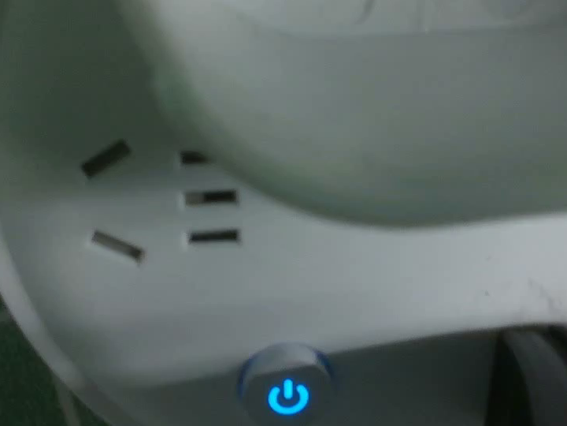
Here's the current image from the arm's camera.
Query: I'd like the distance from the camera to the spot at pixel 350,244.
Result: 10.8 cm.
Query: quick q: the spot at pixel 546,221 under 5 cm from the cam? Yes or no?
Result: No.
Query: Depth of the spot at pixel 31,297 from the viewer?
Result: 10.9 cm.
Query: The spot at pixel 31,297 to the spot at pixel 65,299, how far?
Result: 0.6 cm.
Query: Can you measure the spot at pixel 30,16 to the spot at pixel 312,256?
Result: 5.1 cm.
